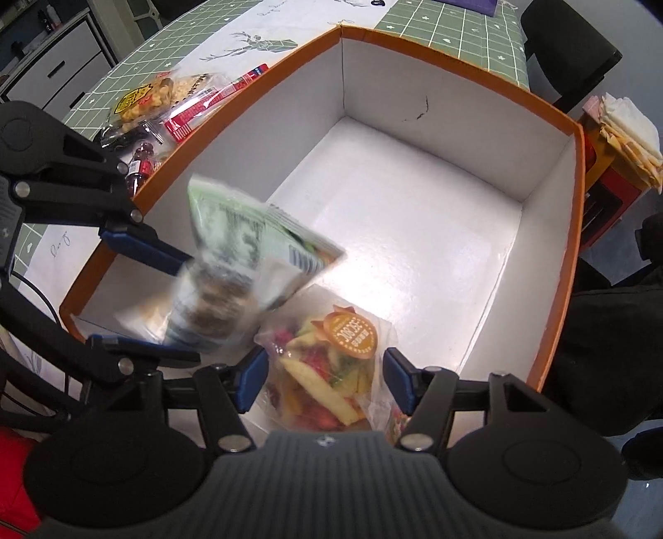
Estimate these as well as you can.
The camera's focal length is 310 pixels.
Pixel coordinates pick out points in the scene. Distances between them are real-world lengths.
Prompt: Please estimate how far the spot at (x=134, y=63) lies from the spot at (x=83, y=232).
Response: The 3D distance between the spot at (x=134, y=63) and the spot at (x=83, y=232) comes to 17.0 inches.

Prompt: Depth check: is the spot at (x=134, y=63) in front of the spot at (x=398, y=370) from the camera's point of view?
Response: No

Prompt: Is the spot at (x=293, y=149) nearer to the point the photo was taken from than the spot at (x=99, y=129)?
Response: Yes

Prompt: I'd like to know the distance between the spot at (x=223, y=395) and the spot at (x=522, y=168).
Response: The distance from the spot at (x=223, y=395) to the spot at (x=522, y=168) is 11.0 inches.

Prompt: Can you tell if the spot at (x=223, y=395) is more than 2 inches away from the camera?
Response: Yes

Prompt: Could you check if the spot at (x=83, y=232) is closer to the camera than 7 inches?
Response: No

Prompt: Is the camera more than 5.5 inches away from the spot at (x=522, y=168)?
Response: Yes

